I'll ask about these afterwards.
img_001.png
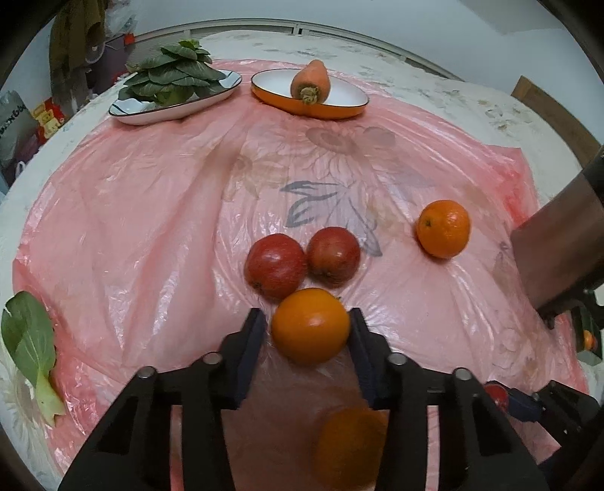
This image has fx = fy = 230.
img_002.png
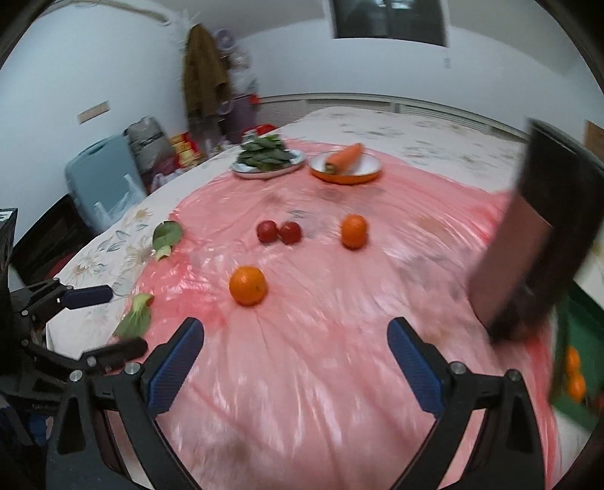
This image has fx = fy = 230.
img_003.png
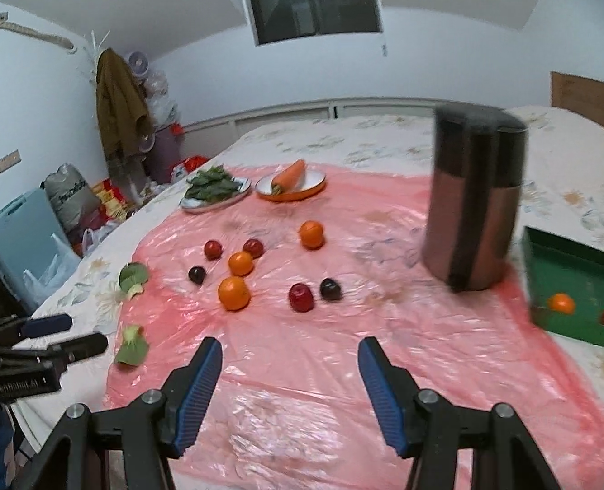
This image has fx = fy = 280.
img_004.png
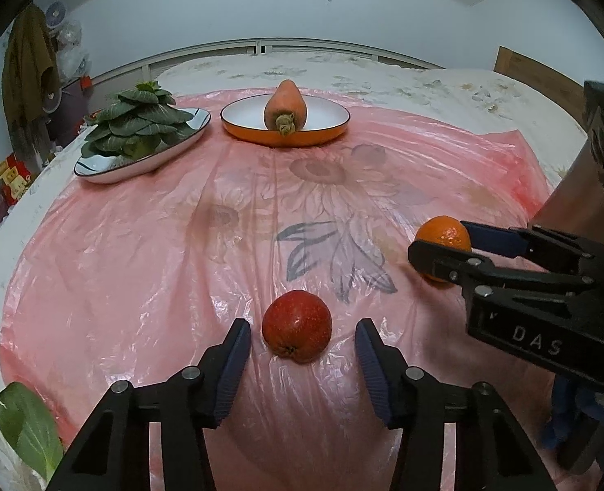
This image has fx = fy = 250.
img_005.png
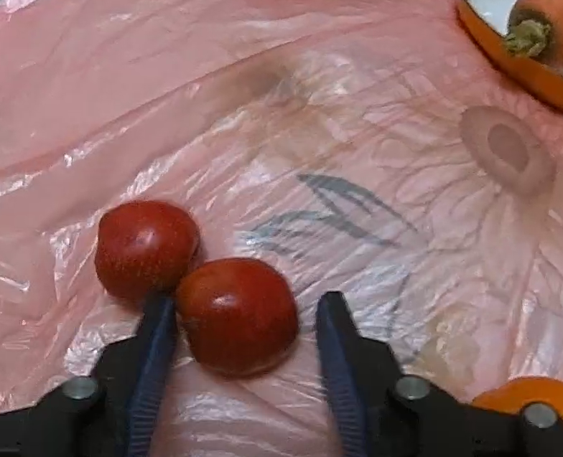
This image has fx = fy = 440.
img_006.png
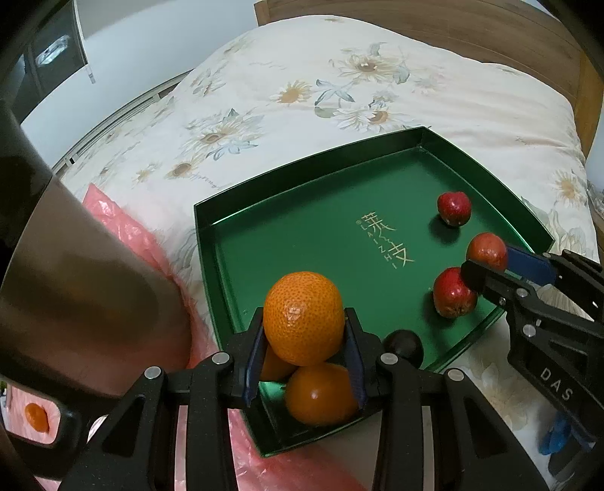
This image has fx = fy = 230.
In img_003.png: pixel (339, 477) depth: 153 mm.
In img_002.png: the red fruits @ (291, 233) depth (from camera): 328 mm.
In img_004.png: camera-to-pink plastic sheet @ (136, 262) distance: 134 mm.
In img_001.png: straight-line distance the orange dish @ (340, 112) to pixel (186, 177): 198 mm.
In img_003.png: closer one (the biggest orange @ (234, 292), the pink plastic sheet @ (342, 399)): The pink plastic sheet.
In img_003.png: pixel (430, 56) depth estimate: 1501 mm.
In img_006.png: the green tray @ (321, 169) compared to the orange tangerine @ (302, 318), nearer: The orange tangerine.
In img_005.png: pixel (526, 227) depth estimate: 148 mm.
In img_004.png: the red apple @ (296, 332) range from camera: 103 mm.
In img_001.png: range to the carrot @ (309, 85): 214 mm.
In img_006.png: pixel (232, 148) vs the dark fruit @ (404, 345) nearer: The dark fruit @ (404, 345).
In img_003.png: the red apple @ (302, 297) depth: 328 mm.
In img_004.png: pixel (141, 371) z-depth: 93 mm.
